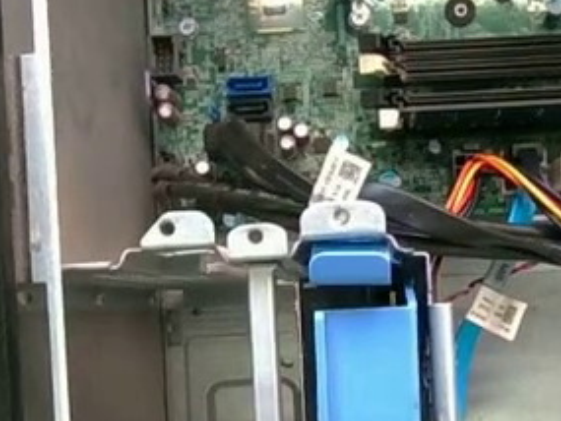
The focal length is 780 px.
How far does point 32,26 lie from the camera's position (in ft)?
0.54

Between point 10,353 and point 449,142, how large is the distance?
195mm

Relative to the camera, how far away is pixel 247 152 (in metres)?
0.26

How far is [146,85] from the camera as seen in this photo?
305mm

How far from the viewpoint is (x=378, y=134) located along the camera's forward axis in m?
0.30

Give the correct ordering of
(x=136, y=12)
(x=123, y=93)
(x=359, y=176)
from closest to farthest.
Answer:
(x=359, y=176) → (x=123, y=93) → (x=136, y=12)

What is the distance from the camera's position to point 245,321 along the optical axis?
31.7 centimetres

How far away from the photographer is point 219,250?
167mm

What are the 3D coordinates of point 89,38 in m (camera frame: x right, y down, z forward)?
(-0.056, -0.050, 0.248)

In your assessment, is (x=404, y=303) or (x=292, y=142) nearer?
(x=404, y=303)

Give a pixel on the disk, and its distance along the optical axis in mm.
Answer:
(355,366), 158 mm

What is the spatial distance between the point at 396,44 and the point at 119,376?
155mm

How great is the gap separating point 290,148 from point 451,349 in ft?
0.49

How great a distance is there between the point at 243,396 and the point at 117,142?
0.11 meters

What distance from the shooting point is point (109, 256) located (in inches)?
9.53

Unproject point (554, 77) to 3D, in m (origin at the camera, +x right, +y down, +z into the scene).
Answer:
(0.105, -0.051, 0.297)

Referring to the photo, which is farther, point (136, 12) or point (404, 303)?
point (136, 12)

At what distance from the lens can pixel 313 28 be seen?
31.3 cm
